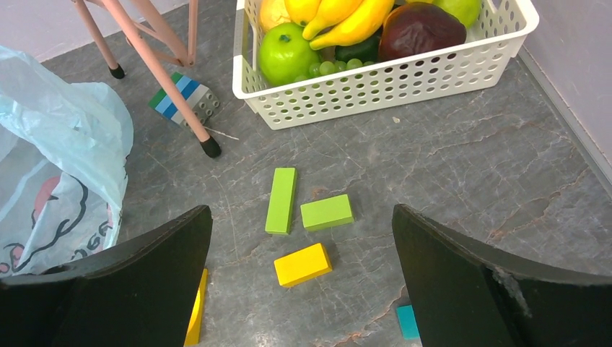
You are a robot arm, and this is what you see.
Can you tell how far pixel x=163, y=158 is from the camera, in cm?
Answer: That's 43.3 centimetres.
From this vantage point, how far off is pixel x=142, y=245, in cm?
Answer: The camera is 9.3 centimetres from pixel x=142, y=245.
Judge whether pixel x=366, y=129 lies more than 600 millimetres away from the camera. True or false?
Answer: false
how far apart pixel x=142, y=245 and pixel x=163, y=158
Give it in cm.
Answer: It comes to 37.3 centimetres.
